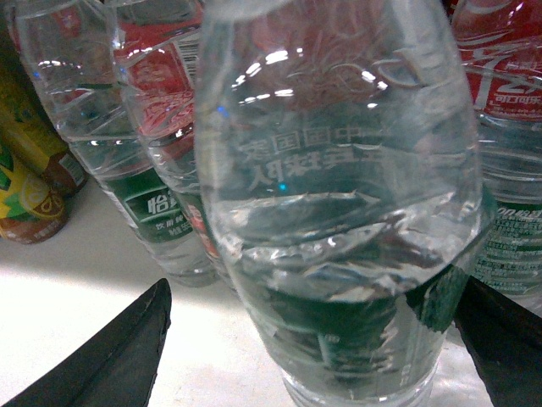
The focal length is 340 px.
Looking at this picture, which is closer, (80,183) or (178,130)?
(178,130)

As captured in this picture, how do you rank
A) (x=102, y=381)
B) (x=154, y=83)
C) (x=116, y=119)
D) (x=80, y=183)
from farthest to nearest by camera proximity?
(x=80, y=183), (x=116, y=119), (x=154, y=83), (x=102, y=381)

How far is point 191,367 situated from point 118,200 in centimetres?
11.6

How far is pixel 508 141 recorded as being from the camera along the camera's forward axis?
105mm

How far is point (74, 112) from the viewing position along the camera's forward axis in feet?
0.540

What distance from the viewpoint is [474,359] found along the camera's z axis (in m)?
0.089

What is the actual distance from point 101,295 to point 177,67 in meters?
0.228

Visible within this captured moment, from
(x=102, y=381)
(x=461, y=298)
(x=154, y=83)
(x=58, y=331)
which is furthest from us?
(x=58, y=331)

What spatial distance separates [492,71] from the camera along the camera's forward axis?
100mm

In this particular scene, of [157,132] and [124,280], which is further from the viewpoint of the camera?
[124,280]

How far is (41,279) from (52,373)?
30.4 centimetres

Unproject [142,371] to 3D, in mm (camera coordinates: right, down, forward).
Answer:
(-33, 39, 82)

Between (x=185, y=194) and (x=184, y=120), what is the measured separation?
38mm

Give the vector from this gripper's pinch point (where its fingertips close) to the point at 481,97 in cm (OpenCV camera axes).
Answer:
(5.4, -5.8, 0.3)

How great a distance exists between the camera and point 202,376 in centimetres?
21.3

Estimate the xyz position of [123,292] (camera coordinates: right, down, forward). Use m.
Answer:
(-0.127, 0.066, 0.279)

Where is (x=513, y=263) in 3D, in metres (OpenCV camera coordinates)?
(0.091, 0.020, 0.130)

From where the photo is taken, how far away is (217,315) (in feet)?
0.797

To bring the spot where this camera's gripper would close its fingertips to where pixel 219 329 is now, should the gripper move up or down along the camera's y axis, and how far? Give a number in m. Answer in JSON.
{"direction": "down", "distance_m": 0.059}

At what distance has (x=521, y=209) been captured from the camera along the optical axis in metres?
0.113

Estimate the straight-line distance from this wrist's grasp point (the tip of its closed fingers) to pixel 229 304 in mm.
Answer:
158

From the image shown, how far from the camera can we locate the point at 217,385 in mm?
207

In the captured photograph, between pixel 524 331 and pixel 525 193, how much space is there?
0.178ft

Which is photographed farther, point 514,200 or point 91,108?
point 91,108

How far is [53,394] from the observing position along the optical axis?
2.38 inches

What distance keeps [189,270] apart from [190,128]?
0.447ft

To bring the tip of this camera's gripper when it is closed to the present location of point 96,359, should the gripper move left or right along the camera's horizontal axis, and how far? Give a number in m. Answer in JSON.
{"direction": "left", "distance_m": 0.046}
